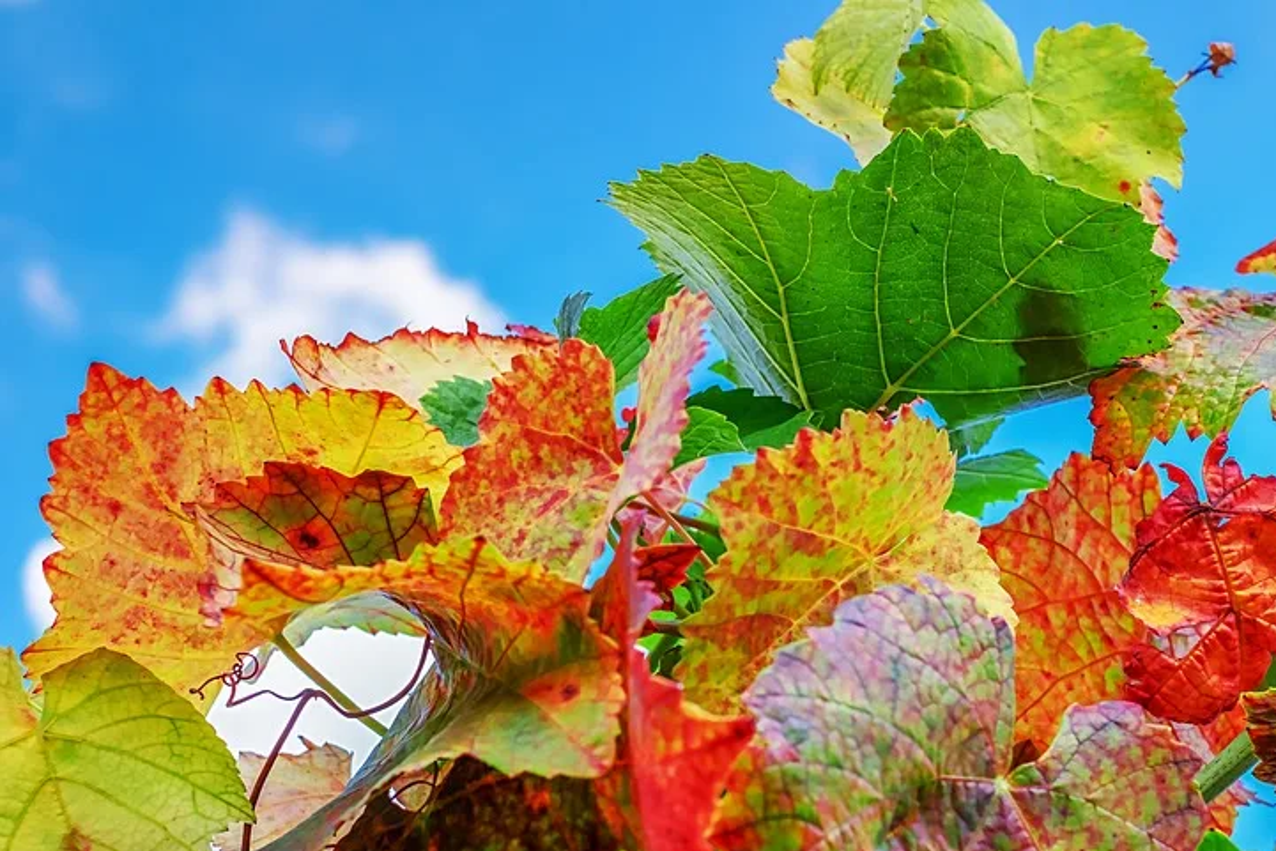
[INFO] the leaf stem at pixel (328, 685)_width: 0.3 cm
